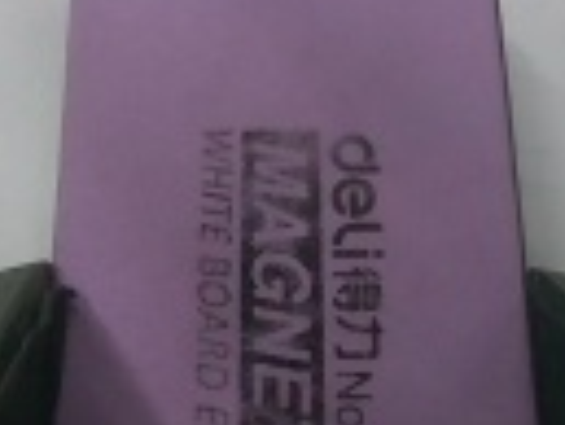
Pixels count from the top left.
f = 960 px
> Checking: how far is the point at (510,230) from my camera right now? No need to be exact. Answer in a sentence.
I'd estimate 9 centimeters.
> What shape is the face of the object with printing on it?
Roughly rectangular
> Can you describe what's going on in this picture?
A purple Deli whiteboard eraser fills most of the view, with dark printing running sideways down its face. Dark gripper fingers are visible at the lower left and right edges, on either side of it. The background is a plain pale grey surface.
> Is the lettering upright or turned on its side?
The lettering is turned on its side, running down the picture.
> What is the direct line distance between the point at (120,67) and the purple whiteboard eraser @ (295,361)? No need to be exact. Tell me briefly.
~3 centimeters
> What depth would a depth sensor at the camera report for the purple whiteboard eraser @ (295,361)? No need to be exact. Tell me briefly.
9 centimeters, roughly.
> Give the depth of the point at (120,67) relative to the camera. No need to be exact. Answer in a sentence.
I'd estimate 10 centimeters.
